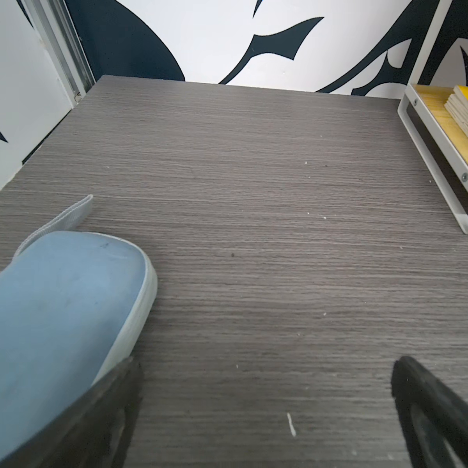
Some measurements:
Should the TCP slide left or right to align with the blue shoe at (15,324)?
left
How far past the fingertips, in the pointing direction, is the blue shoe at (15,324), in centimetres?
3.0 centimetres
